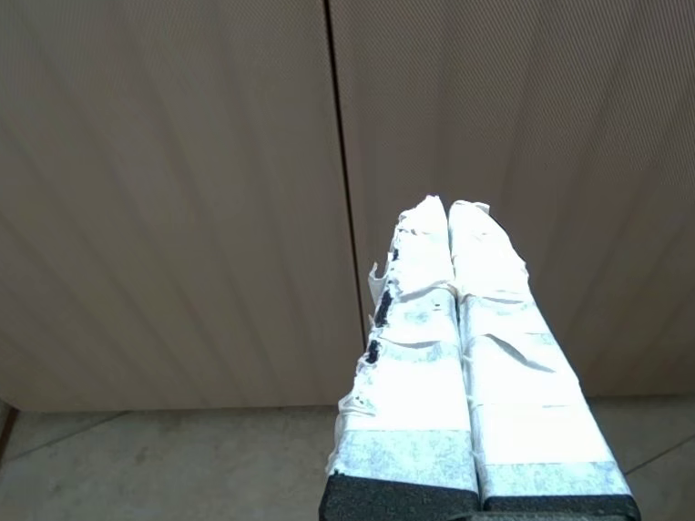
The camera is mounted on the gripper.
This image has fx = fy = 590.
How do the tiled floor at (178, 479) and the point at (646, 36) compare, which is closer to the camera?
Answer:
the point at (646, 36)
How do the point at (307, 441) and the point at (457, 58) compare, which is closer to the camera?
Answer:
the point at (457, 58)
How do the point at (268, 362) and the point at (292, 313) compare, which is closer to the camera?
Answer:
the point at (292, 313)
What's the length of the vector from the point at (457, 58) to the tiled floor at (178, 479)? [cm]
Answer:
61.8 centimeters
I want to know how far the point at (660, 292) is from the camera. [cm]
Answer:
48.3 centimeters
